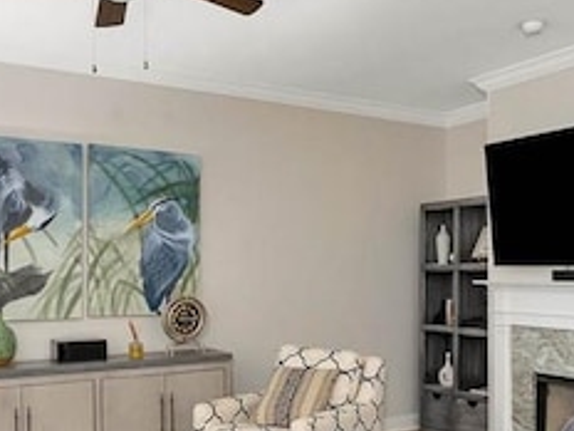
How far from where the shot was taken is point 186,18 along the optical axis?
408cm

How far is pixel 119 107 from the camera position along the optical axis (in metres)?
4.97

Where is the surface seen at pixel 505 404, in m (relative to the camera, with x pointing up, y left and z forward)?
(-1.20, -1.40, 4.77)

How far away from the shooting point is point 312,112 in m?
5.69

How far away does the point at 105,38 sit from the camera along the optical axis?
4408mm

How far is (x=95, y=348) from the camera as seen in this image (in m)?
4.40

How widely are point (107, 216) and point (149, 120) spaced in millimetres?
683

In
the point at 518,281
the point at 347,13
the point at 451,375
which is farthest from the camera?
the point at 451,375

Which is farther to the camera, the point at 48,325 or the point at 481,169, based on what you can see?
the point at 481,169

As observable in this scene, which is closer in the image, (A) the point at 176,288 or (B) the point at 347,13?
(B) the point at 347,13

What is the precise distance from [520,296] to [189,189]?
86.4 inches

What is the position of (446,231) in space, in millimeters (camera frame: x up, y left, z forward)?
(-141, -1228, 5956)

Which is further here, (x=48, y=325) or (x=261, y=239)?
(x=261, y=239)

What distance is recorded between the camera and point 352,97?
5.70m

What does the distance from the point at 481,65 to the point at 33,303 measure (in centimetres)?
300

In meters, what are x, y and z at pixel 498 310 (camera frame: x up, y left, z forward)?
(-0.61, -1.35, 4.86)

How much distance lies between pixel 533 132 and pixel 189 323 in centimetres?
239

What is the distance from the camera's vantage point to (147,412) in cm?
435

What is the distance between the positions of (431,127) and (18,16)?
131 inches

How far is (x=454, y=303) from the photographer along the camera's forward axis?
5.70 meters

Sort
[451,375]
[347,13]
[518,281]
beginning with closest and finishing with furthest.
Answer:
[347,13]
[518,281]
[451,375]

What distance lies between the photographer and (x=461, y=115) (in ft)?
20.2

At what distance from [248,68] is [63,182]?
4.28ft
